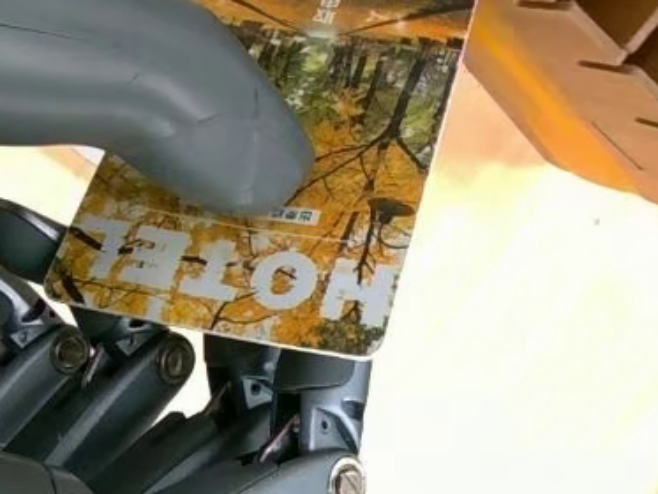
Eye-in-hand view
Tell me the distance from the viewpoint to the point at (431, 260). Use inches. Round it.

13 inches from the camera.

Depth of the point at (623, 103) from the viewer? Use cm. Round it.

Maybe 24 centimeters.

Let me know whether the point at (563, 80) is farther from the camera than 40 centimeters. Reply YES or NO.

NO

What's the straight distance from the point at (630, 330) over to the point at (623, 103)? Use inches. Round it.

Around 7 inches.

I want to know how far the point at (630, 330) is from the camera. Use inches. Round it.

Estimated at 15 inches.

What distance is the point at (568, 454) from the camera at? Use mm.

398 millimeters from the camera.

